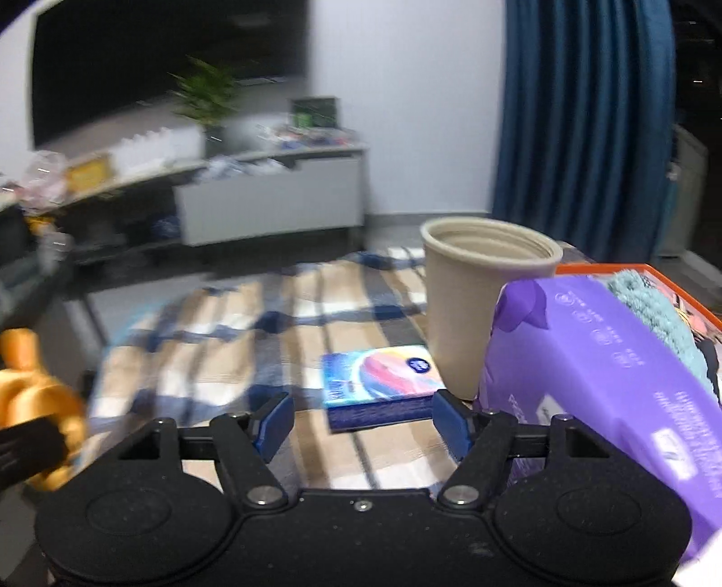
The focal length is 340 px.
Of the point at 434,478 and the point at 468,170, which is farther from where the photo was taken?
the point at 468,170

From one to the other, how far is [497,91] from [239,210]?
1.37 meters

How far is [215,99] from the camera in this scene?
0.92 meters

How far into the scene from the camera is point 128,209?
1.00 meters

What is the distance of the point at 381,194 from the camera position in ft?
5.12

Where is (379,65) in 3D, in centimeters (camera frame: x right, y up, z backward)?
(7.2, 111.1, -117.8)

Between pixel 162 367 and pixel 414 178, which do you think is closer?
pixel 162 367

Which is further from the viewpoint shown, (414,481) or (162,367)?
(162,367)

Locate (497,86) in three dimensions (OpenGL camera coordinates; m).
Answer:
(0.675, 1.153, -1.294)

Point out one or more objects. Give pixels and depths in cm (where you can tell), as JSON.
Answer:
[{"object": "purple pack", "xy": [609, 361]}, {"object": "orange-rimmed box", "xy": [594, 268], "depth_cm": 29.0}, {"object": "beige cup", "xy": [474, 307], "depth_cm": 17.7}, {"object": "small blue packet", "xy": [379, 379]}]

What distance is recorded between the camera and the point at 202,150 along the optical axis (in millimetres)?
1024

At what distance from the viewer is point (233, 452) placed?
0.235 ft

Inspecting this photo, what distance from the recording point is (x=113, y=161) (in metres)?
1.07

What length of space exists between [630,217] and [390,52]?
1.18 meters

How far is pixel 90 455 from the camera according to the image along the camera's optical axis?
14.7 cm

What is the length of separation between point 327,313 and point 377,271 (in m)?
0.09

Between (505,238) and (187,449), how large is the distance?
218mm

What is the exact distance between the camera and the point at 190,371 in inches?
8.05
